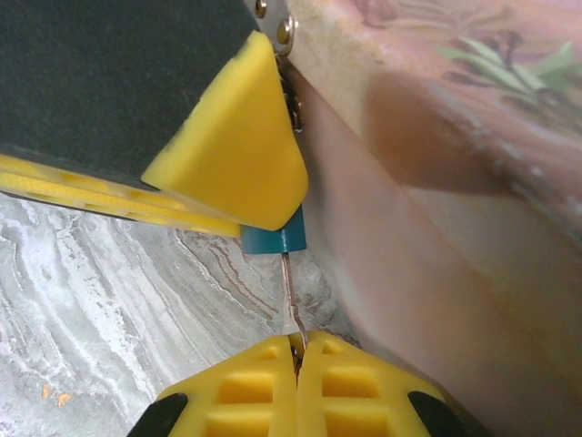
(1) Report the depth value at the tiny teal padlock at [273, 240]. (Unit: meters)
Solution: The depth is 0.091 meters.
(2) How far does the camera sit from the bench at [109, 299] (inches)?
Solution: I'd estimate 5.8 inches.
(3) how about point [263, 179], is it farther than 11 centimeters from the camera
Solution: No.
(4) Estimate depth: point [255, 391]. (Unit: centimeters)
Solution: Close to 7.3 centimeters.
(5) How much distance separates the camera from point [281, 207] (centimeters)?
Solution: It's about 8.2 centimeters away.
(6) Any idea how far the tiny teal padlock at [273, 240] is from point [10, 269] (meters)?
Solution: My estimate is 0.135 meters.
